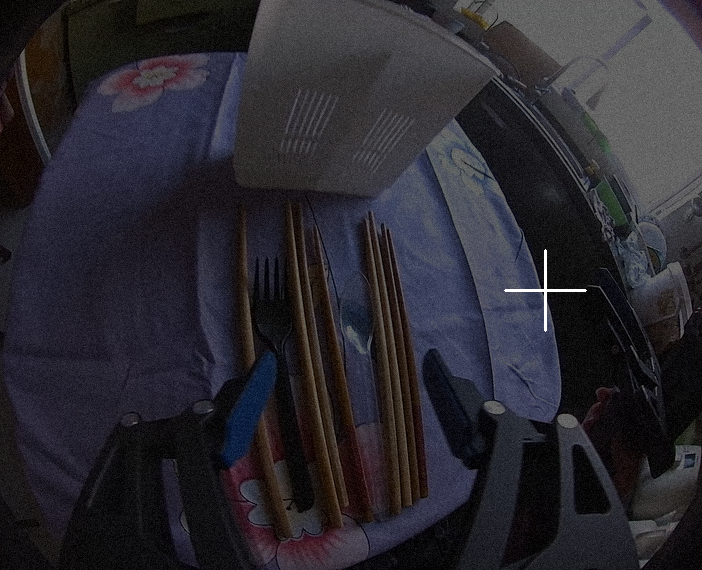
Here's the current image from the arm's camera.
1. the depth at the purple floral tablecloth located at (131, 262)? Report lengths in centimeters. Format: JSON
{"estimate_cm": 13.7}
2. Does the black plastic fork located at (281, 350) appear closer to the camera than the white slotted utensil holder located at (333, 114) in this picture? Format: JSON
{"estimate": false}
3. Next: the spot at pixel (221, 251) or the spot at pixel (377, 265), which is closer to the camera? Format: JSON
{"estimate": "spot at pixel (221, 251)"}
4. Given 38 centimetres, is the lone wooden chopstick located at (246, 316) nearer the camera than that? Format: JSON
{"estimate": true}
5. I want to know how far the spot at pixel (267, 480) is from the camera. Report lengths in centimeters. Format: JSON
{"estimate_cm": 12.6}
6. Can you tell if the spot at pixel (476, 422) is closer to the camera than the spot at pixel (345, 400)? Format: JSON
{"estimate": true}
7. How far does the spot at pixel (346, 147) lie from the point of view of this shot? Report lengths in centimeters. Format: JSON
{"estimate_cm": 16.5}
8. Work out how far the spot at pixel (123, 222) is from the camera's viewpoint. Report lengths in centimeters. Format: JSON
{"estimate_cm": 14.0}
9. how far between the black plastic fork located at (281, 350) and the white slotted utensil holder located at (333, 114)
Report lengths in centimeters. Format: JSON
{"estimate_cm": 14.7}
